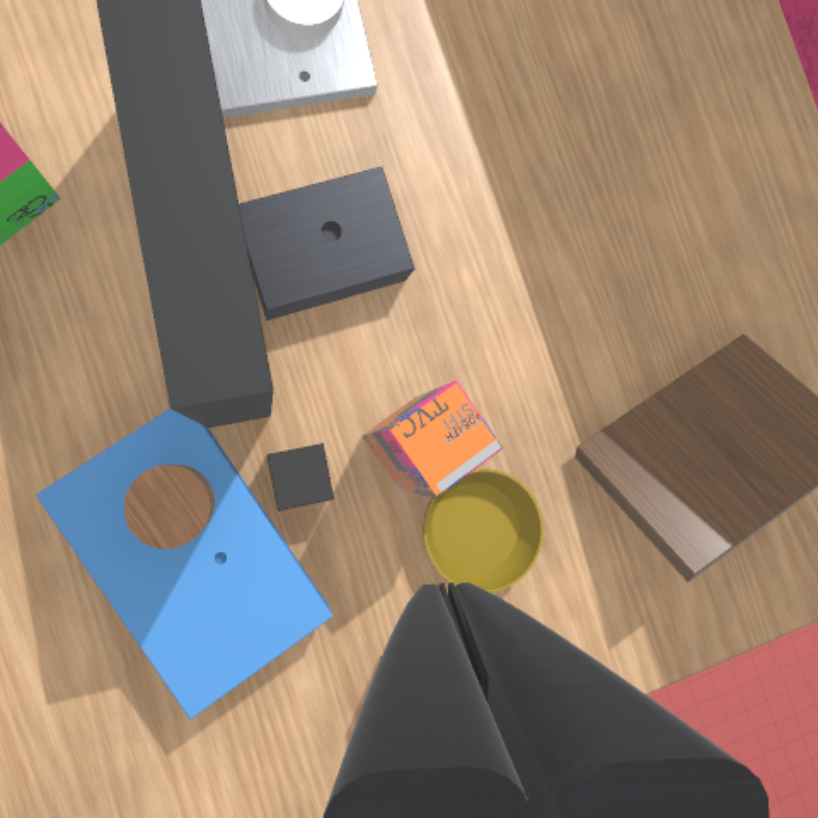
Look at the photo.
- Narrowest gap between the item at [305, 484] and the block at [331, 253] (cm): 6cm
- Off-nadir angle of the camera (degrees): 12 degrees
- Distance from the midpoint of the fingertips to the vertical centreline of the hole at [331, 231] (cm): 14cm
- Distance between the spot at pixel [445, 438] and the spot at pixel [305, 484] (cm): 8cm
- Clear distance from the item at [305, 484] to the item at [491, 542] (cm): 5cm
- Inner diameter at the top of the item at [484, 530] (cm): 6cm
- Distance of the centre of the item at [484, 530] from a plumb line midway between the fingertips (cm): 7cm
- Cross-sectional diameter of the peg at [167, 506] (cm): 3cm
